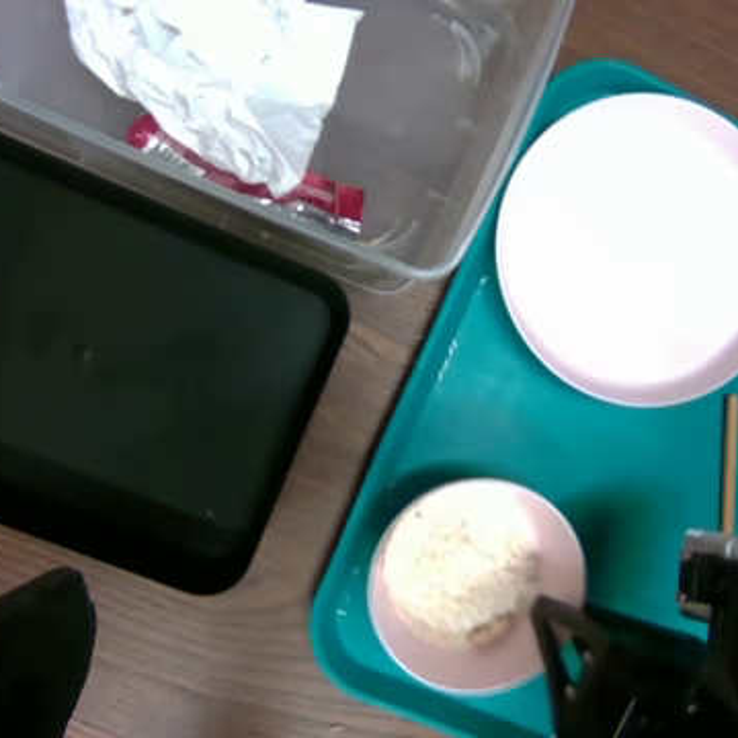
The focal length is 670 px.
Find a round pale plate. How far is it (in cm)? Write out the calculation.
Pixel: (646, 236)
Edges: (644, 95), (644, 404)
Size in pixels = 404 - 95 = 309 px
Real size ≈ 18.7 cm
Depth = focal length * real size / size in pixels = 670 * 18.7 / 309 = 40.5 cm
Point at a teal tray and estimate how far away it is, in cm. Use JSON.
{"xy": [490, 419], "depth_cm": 40.8}
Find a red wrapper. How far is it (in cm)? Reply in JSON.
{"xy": [322, 201], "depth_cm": 35.2}
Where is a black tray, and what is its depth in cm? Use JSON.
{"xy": [64, 370], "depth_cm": 37.8}
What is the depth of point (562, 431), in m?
0.414
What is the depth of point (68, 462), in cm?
38.0
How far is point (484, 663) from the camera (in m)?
0.392
